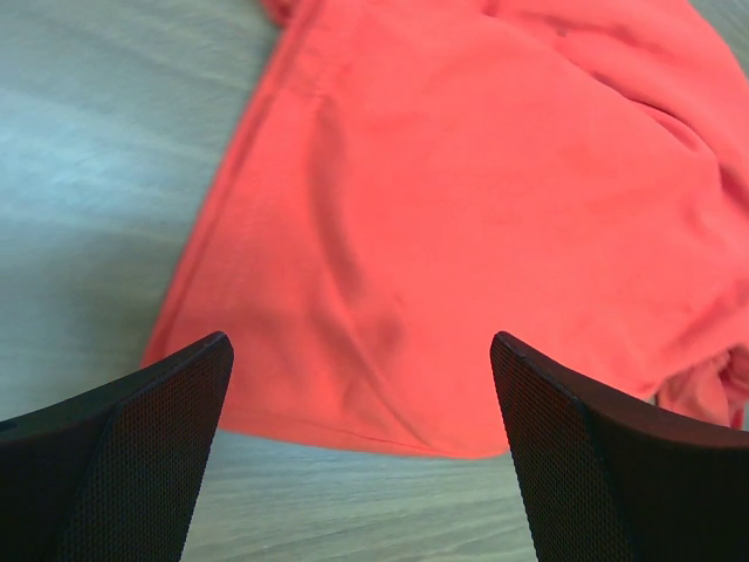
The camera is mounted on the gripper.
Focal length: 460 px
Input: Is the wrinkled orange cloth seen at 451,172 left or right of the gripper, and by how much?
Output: Compared with the fingertips, the wrinkled orange cloth seen at 451,172 sits off to the side by 4.6 centimetres right.
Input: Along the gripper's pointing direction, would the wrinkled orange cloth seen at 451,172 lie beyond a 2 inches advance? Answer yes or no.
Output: yes
